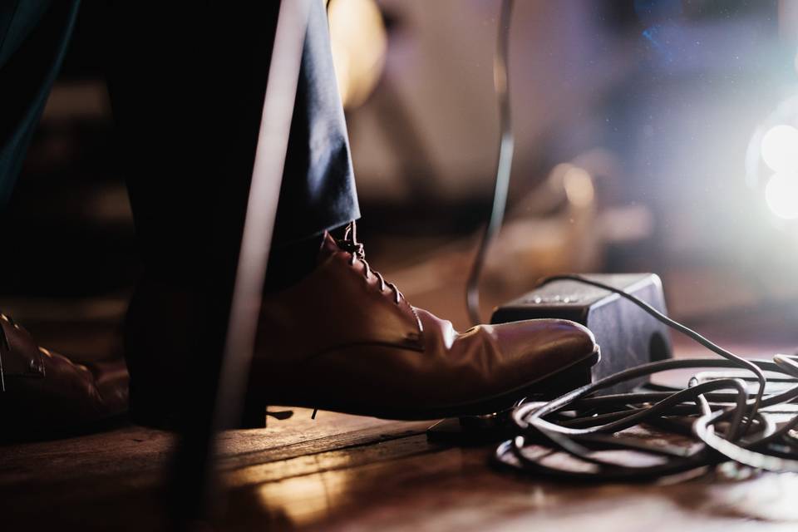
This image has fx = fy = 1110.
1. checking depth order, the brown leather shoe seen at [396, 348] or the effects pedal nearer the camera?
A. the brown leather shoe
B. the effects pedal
A.
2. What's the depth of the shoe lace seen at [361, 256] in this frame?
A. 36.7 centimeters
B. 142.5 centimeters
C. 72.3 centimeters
C.
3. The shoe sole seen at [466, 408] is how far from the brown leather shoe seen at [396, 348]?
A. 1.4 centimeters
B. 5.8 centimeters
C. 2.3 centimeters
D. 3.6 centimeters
B.
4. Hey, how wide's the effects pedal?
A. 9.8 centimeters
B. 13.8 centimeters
A.
